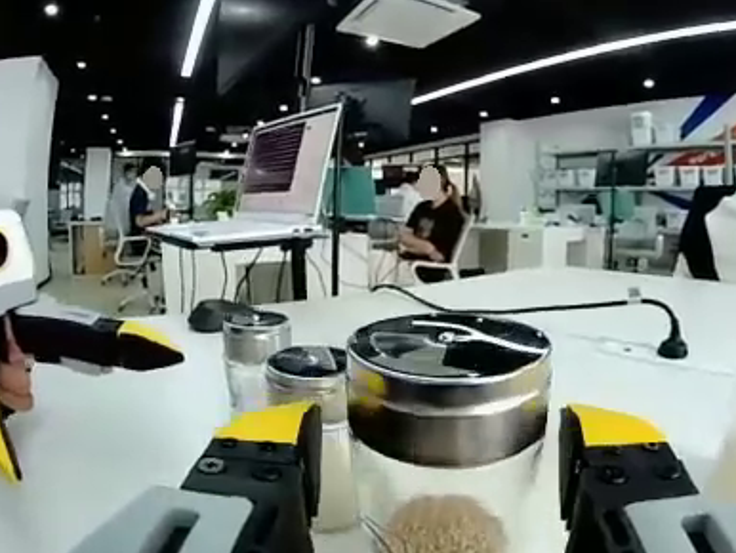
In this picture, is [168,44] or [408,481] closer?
[408,481]

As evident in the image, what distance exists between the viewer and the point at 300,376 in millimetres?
162

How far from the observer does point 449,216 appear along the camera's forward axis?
8.258ft

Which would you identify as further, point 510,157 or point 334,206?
point 510,157

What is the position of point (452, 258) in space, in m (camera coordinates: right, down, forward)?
(0.526, -0.111, 2.471)

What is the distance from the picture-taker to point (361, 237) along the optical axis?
7.689 ft

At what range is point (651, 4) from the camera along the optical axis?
2322 millimetres

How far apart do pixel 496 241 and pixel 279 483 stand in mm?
3902

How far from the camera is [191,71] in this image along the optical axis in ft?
13.385

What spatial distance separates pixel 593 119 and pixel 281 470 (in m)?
5.720

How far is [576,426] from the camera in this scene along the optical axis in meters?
0.087

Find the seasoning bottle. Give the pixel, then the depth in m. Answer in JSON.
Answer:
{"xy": [449, 504], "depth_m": 0.084}

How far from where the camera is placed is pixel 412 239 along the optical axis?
2.563m

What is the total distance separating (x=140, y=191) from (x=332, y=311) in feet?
10.466

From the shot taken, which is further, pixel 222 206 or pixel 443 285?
pixel 222 206

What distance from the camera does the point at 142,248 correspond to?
3198mm

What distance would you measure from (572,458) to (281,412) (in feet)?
0.244

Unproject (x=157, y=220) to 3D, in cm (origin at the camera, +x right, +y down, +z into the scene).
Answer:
(-175.7, -40.3, 298.7)
